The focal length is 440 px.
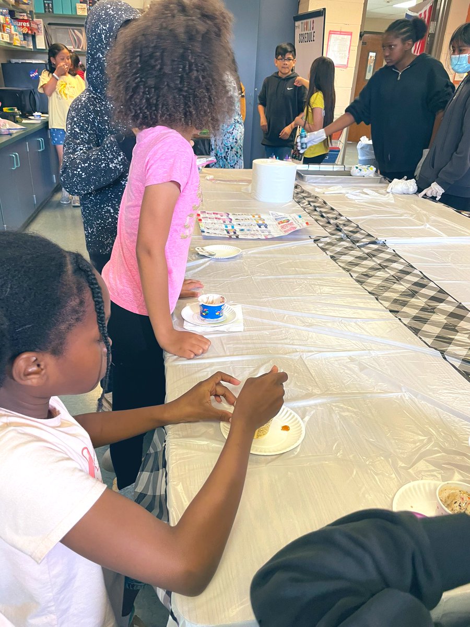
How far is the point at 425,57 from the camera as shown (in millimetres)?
2428

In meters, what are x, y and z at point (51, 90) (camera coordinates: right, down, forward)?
(-1.73, -2.10, 4.14)

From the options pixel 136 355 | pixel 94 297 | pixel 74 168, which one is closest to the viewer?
pixel 94 297

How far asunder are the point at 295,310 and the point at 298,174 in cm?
166

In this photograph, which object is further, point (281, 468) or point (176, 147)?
point (176, 147)

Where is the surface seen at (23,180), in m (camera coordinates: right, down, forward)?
(-1.74, -1.09, 3.62)

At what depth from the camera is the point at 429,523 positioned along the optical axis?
402 millimetres

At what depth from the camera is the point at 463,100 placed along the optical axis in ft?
6.95

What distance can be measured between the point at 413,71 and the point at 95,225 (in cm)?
205

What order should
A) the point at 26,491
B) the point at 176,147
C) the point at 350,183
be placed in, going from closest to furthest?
the point at 26,491
the point at 176,147
the point at 350,183

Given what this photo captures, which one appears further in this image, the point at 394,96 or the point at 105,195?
the point at 394,96

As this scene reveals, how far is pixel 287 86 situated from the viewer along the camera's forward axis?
13.8 ft

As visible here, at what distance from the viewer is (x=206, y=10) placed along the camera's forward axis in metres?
0.94

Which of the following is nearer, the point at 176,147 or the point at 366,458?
the point at 366,458

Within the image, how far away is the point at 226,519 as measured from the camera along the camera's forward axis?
53cm

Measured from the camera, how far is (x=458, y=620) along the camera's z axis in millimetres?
490

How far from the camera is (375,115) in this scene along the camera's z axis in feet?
8.73

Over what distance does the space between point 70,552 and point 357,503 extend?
1.25 ft

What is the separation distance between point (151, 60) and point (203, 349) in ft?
1.97

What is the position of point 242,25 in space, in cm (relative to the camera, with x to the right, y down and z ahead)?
(9, -330, 504)

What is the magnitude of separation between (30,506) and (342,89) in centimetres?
584

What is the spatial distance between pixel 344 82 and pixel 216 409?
5573 millimetres

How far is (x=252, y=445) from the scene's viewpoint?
0.68 m
